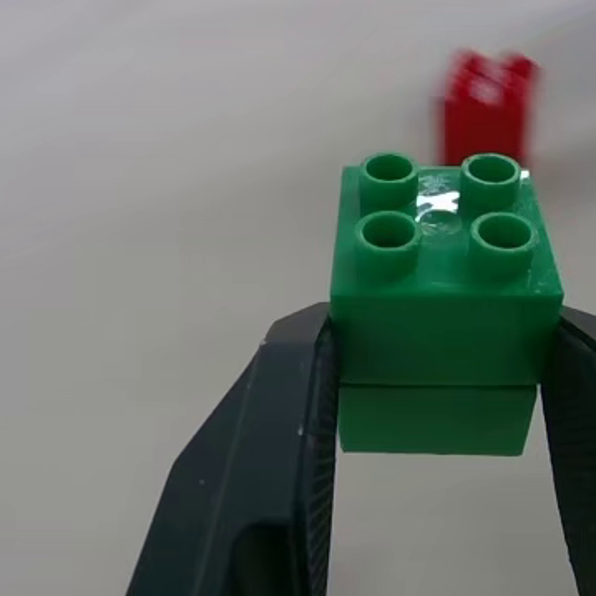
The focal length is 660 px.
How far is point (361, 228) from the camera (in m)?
0.093
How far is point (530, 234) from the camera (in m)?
0.091
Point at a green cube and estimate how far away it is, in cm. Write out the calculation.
Pixel: (445, 298)
Edge pixels: (334, 270), (556, 270)
Span in the image = 556 − 334 = 222 px
True span ≈ 3.1 cm
Distance = focal length × true span ÷ span in the image = 660 × 3.1 ÷ 222 = 9.2 cm
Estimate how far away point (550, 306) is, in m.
0.089
